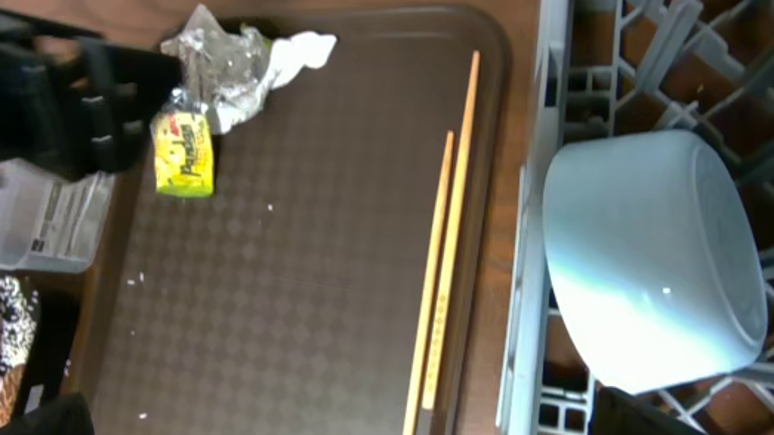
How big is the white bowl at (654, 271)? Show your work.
Actual size ≈ 10.1 cm
Edge pixels: (624, 137), (680, 382)
Apparent size = √((680 - 624)² + (382 - 137)²) = 251 px
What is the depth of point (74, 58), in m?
0.223
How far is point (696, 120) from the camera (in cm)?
25.6
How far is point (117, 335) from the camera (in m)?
0.396
